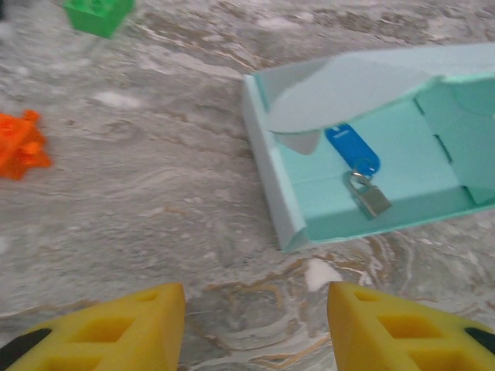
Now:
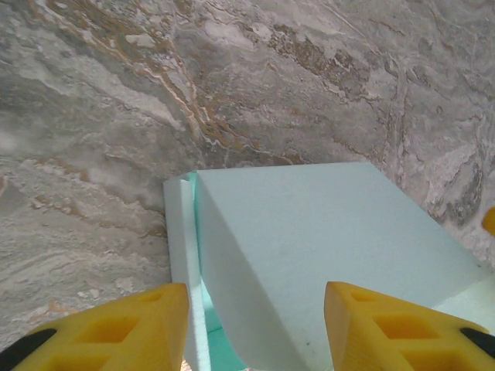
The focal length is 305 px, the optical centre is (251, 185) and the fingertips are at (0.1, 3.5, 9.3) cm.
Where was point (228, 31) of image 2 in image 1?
[276, 21]
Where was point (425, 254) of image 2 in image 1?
out of view
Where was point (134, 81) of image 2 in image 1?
[212, 60]
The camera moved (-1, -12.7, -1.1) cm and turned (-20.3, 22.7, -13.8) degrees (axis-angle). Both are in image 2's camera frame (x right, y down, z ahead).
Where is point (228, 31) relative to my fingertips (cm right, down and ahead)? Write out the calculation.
In image 1: (276, 21)
Lens distortion: small
Without the rotation = (276, 21) rotated by (20.3, -22.7, 13.8) degrees = (210, -168)
Disparity in y = -168 - 31 = -199 px
Pixels from centre = -168 - 185 = -353 px
Depth = (focal length · move down - pixels from centre · move ahead) / disparity = (305 · (-12.7) - (-353) · (-1.1)) / (-199) = (-3873.5 - 388.3) / (-199) = -4261.8 / (-199) = 21.4 cm
Right of the camera ≈ -1.6 cm
Down from the camera ≈ -11.0 cm
From the fingertips = (right, down, depth) - fingertips = (-1.6, -11.0, 21.4) - (0.1, 3.5, 9.3) = (-1.7, -14.5, 12.1) cm
Between the fingers? no
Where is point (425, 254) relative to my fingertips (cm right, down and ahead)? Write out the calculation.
In image 1: out of view, so can't triangulate
Estimated depth ≈ 16.4 cm
Right of the camera = (x - centre x) · depth / focal length = (425 - 251) · 16.4 / 305 = 9.4 cm
Down from the camera = (y - centre y) · depth / focal length = (254 - 185) · 16.4 / 305 = 3.7 cm
From the fingertips = (right, down, depth) - fingertips = (9.4, 3.7, 16.4) - (0.1, 3.5, 9.3) = (9.3, 0.2, 7.1) cm
Between the fingers? no
